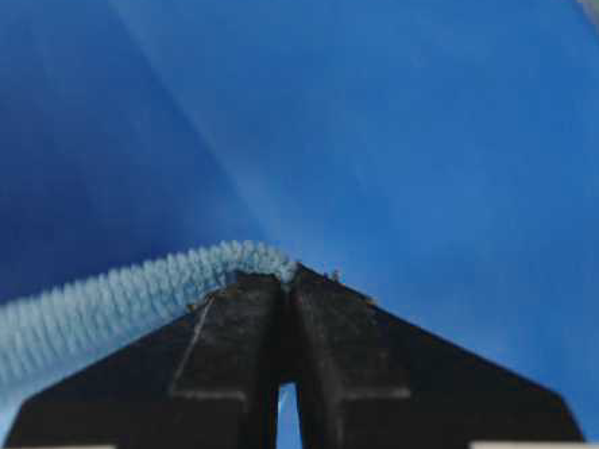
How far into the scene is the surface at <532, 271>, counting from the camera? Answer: Estimated at 34.4 centimeters.
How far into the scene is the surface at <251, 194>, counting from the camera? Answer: Estimated at 33.3 centimeters.
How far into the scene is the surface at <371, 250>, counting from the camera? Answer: Estimated at 33.6 centimeters.
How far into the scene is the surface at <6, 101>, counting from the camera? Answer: Estimated at 32.4 centimeters.
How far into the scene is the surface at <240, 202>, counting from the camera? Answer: Estimated at 33.1 centimeters.
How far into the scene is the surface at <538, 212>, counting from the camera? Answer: Estimated at 34.9 centimeters.
